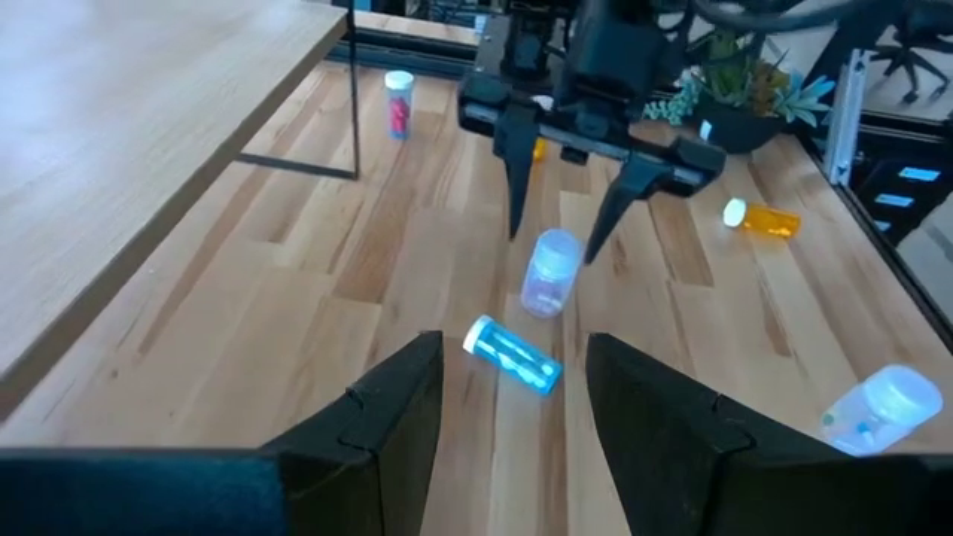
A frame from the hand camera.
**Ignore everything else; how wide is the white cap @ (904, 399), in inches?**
1.3 in

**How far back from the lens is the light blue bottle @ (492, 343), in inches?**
12.5 in

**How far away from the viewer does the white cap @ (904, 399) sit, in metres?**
0.273 m

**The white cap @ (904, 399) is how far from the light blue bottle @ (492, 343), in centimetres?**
24.1 cm

